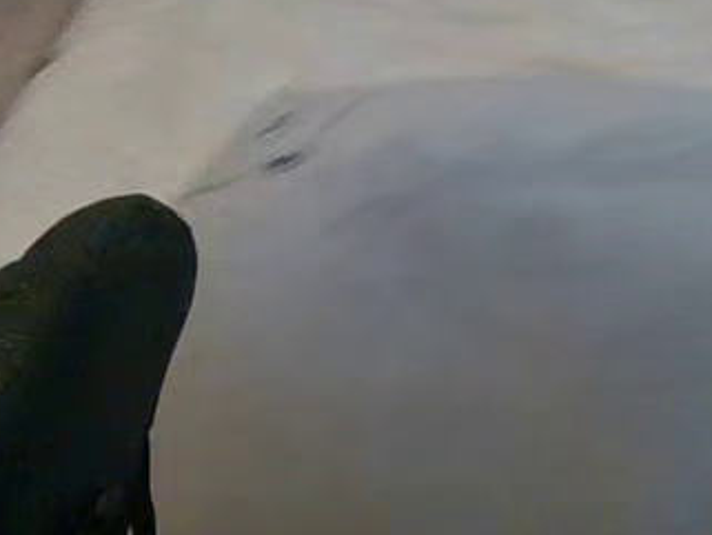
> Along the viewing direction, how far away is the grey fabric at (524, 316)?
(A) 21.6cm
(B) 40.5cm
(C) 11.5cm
A
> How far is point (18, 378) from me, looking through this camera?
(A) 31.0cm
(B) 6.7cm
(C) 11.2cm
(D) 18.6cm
B
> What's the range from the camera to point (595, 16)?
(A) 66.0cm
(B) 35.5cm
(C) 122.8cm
A
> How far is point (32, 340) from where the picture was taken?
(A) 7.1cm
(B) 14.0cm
A
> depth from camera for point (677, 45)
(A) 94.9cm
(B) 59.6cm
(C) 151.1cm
B
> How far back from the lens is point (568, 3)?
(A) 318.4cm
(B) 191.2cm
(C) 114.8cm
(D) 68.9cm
D
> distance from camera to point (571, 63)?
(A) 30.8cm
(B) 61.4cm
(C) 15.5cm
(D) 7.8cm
B
